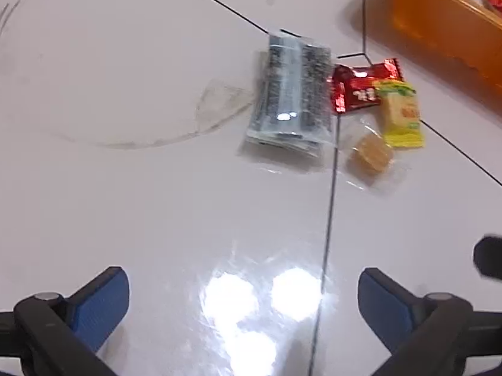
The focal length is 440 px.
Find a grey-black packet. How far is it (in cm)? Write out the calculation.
Location: (292, 97)
Edges: (259, 84), (329, 100)
Apparent size = sqrt((329 - 259)**2 + (100 - 84)**2) = 72 px
True size ~ 4.2 cm
Distance = focal length * true size / apparent size = 440 * 4.2 / 72 = 25.7 cm
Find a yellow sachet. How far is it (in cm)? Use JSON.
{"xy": [402, 115], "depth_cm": 26.3}
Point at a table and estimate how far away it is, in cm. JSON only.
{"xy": [19, 147], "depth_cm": 23.7}
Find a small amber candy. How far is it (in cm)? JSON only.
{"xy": [372, 153], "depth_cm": 24.6}
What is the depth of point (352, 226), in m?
0.239
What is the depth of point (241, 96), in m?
0.274
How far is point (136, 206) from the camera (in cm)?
22.9
